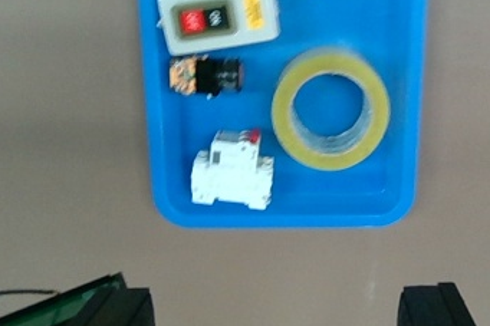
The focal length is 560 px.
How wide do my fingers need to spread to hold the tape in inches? 4.2 in
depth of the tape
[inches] 21.1 in
